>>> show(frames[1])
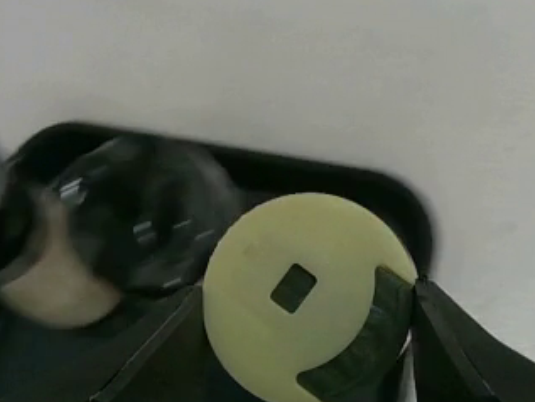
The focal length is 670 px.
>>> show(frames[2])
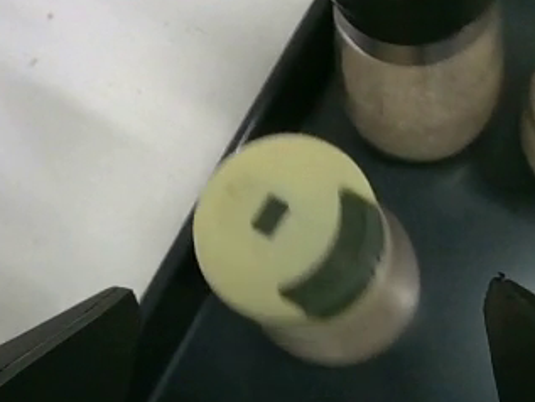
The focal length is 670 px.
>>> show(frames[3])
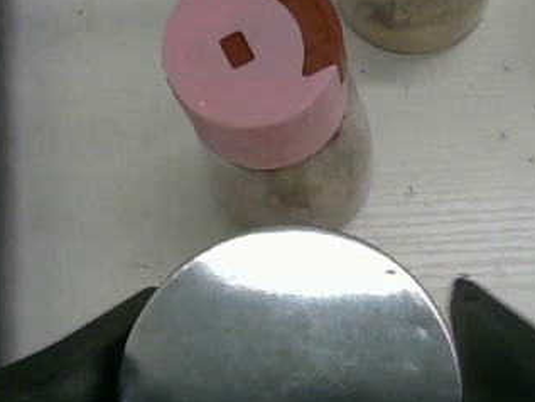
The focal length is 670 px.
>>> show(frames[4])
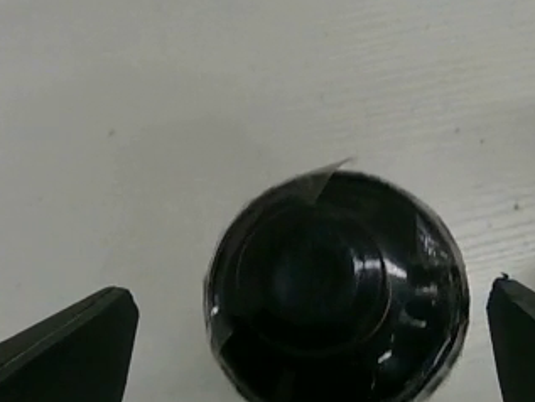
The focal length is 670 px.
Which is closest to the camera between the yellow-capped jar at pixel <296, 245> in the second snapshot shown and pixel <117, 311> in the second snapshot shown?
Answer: Pixel <117, 311> in the second snapshot shown
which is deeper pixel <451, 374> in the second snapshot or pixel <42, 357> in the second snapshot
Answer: Pixel <451, 374> in the second snapshot
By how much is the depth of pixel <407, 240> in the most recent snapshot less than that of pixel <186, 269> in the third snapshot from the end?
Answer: 12.5 cm
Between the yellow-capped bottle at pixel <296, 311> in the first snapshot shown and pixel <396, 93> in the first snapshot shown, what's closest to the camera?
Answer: The yellow-capped bottle at pixel <296, 311> in the first snapshot shown
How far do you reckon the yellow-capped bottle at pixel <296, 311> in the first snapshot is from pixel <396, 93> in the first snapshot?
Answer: 26.0 cm
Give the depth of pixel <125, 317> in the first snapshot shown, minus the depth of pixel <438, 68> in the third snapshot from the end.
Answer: 16.3 cm
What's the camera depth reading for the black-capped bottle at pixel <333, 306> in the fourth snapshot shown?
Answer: 12.7 cm
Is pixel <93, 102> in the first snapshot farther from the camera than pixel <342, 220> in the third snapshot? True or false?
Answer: True
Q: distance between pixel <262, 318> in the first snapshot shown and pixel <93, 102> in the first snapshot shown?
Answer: 30.4 cm
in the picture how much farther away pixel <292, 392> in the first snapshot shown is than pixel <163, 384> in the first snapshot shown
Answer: 3.1 cm
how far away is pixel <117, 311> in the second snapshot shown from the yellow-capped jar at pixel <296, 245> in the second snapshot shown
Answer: 4.5 cm
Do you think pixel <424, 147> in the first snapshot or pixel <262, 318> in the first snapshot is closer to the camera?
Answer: Pixel <262, 318> in the first snapshot
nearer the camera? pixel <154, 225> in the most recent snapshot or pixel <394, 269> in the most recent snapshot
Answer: Pixel <394, 269> in the most recent snapshot
